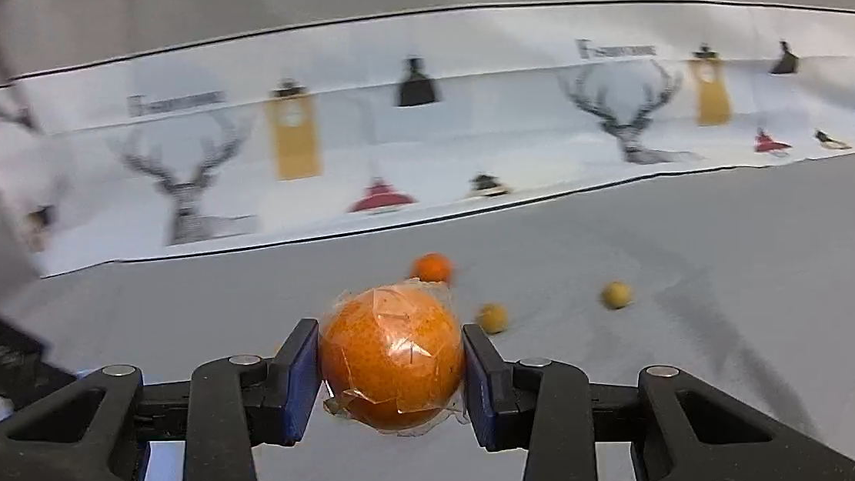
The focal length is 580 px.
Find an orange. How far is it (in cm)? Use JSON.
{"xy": [390, 349], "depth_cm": 11.6}
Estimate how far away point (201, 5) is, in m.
0.708
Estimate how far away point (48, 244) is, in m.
0.651
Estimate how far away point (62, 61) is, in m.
0.686
